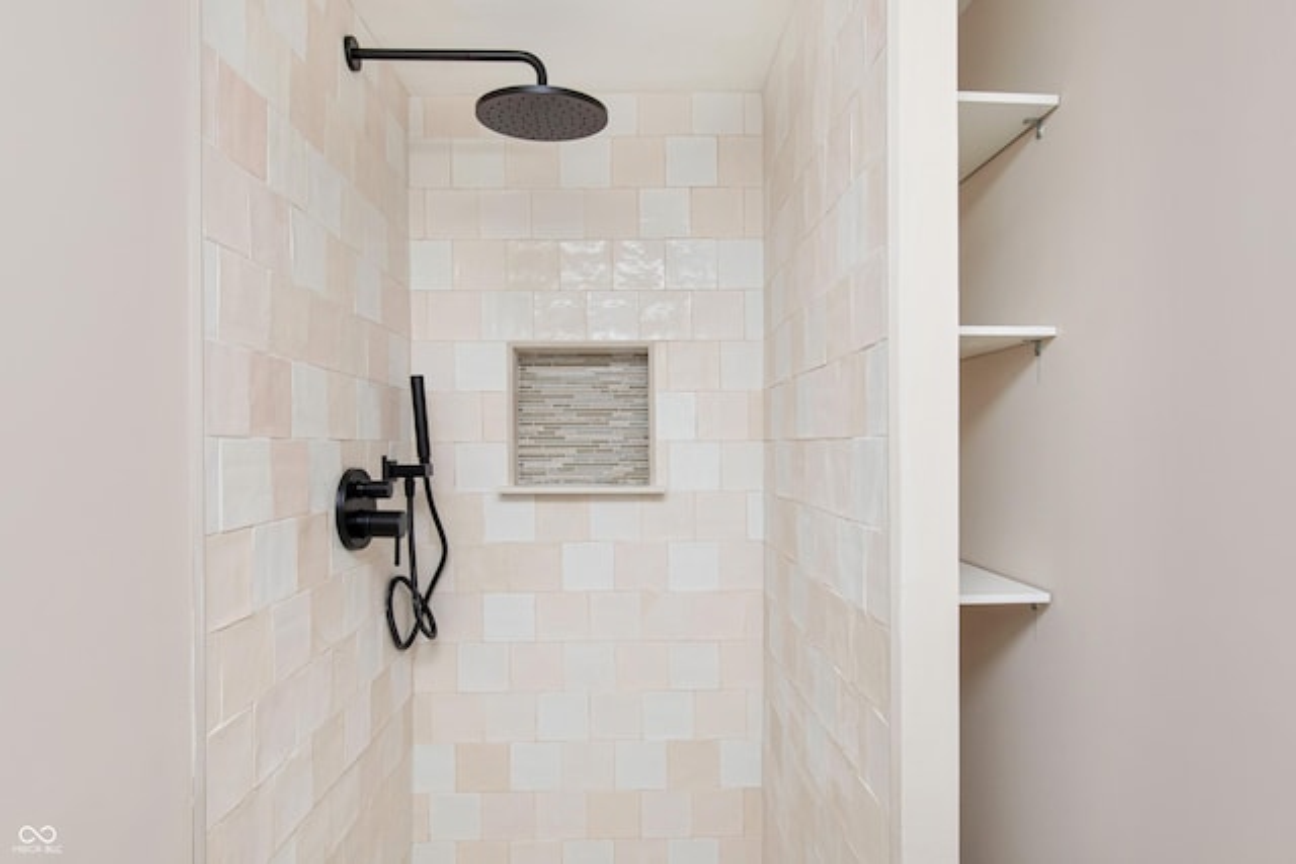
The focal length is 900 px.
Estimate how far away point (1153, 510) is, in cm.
106.8
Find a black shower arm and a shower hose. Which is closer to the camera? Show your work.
Black shower arm: pixel (440, 55), depth ≈ 151.4 cm
Shower hose: pixel (412, 581), depth ≈ 175.4 cm
Depths: 151.4 < 175.4
Answer: black shower arm
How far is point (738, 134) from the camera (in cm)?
195.9
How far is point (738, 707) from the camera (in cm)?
196.4
